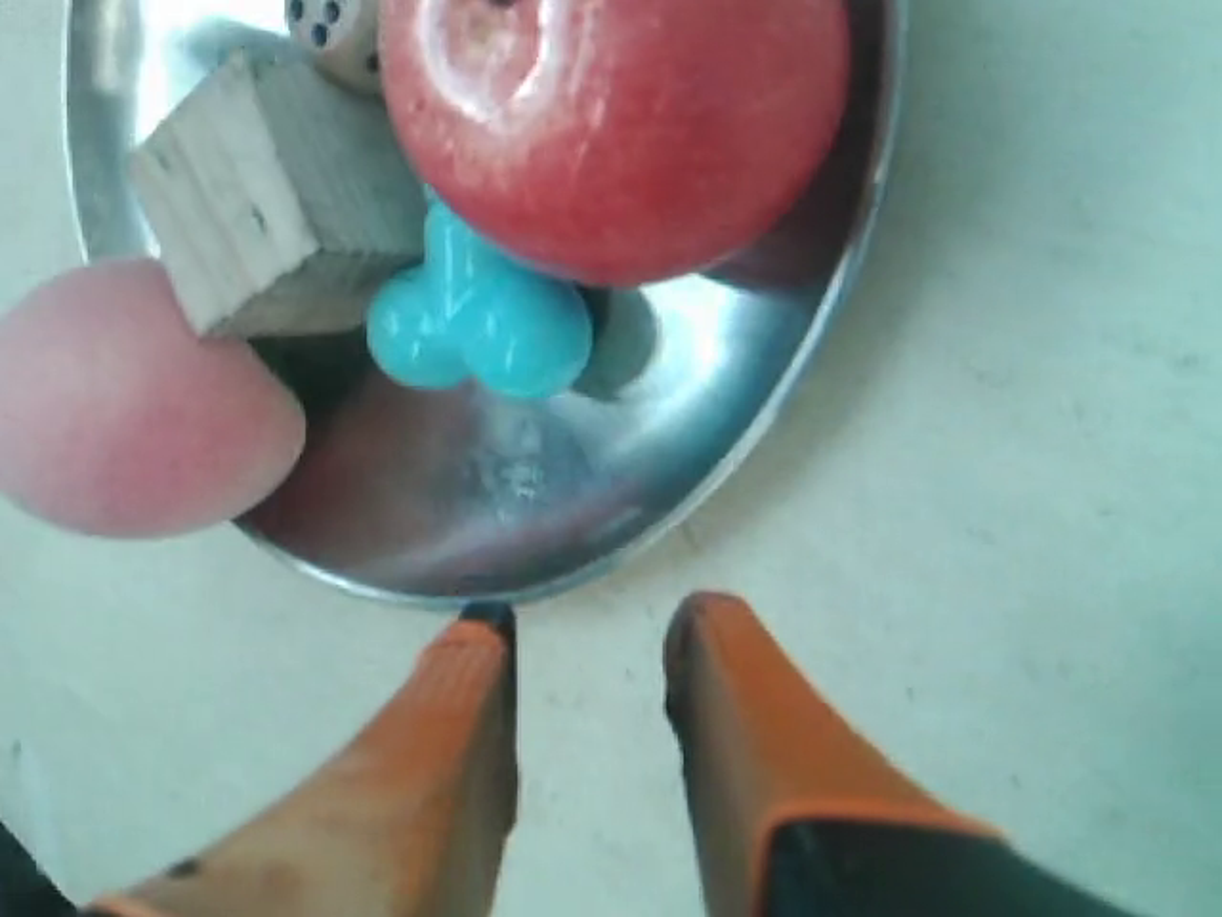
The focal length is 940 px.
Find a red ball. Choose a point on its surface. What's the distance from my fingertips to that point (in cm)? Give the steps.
Where the fingertips would meet: at (604, 669), depth ≈ 12.0 cm
Red ball: at (621, 142), depth ≈ 14.7 cm
Ahead = object depth - fingertip depth = 14.7 - 12.0 = 2.7 cm
Right of the fingertips ≈ 0.3 cm
Down from the fingertips ≈ -7.5 cm
Straight-line distance = √(ahead² + right² + down²) = √(2.7² + 0.3² + (-7.5)²) = 8.0 cm
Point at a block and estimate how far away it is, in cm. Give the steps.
Location: (277, 190)
Edges: (225, 62), (335, 329)
Size in the image = √((335 - 225)² + (329 - 62)²) = 289 px
Physical size ≈ 6.7 cm
Depth = focal length × physical size / size in the image = 940 × 6.7 / 289 = 21.8 cm
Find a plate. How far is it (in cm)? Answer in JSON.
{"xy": [464, 495], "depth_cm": 25.5}
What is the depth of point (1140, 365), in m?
0.171
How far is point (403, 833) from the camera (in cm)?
6.8
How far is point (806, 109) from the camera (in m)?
0.155
